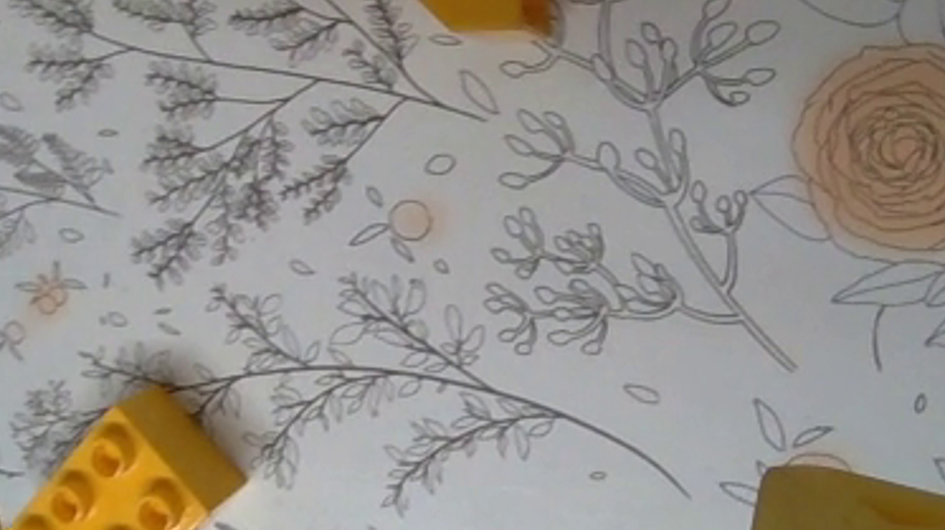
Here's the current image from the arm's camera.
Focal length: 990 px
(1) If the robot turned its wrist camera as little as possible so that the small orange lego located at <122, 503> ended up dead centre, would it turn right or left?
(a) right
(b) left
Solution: (b) left
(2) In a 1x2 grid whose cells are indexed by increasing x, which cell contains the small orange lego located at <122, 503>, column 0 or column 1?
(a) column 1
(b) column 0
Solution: (b) column 0
